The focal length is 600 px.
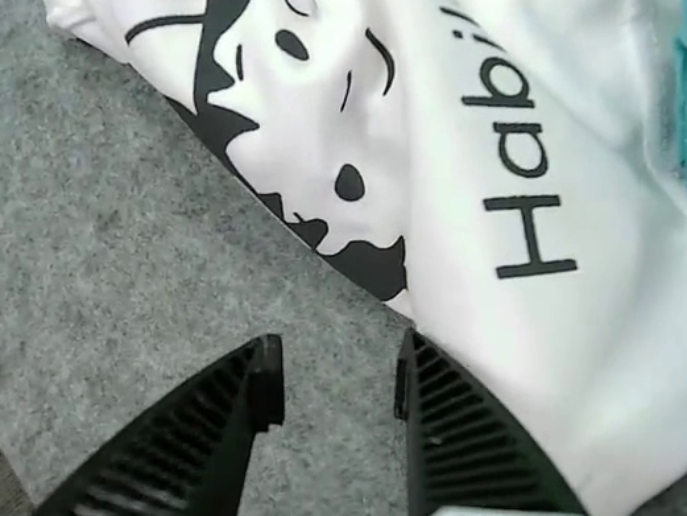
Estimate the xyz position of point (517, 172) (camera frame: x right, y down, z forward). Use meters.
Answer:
(0.035, -0.017, 0.125)

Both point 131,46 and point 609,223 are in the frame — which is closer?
point 609,223

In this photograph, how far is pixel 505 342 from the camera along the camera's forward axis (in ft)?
0.380

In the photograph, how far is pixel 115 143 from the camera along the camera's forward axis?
217 mm

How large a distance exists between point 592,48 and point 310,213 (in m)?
0.080

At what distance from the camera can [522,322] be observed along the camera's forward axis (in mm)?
117

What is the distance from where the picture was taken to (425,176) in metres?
0.122

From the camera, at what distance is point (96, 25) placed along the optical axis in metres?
0.199

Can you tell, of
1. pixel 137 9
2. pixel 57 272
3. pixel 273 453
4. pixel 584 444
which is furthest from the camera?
pixel 57 272

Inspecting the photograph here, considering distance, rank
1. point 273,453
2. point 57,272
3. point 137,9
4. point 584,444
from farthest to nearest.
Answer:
point 57,272, point 273,453, point 137,9, point 584,444

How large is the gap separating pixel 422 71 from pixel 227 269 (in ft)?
0.332

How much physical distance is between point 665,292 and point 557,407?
0.037 metres

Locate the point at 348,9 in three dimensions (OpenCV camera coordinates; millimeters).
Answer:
(1, -60, 146)

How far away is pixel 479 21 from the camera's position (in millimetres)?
147

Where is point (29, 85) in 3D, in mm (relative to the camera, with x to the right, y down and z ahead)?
(-124, -69, 231)

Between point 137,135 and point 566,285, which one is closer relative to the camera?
point 566,285

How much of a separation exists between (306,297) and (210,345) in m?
0.037

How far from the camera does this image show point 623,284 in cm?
12.7

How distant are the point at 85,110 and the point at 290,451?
147mm

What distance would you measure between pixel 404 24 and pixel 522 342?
0.071m

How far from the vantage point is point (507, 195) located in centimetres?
12.3

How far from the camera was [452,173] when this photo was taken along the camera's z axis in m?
0.122
